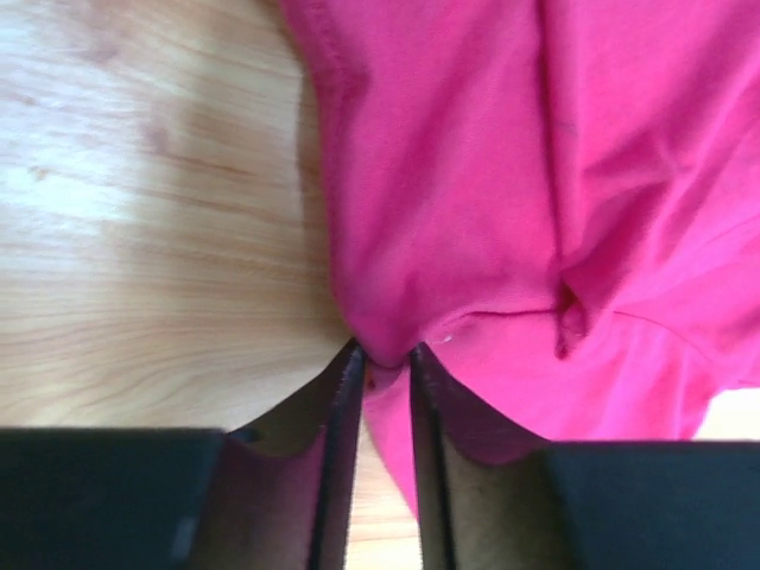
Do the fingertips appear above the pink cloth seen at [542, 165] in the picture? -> No.
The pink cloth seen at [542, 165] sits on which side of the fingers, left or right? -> It's right for the pink cloth seen at [542, 165].
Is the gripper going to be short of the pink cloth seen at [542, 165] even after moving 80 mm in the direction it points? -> no
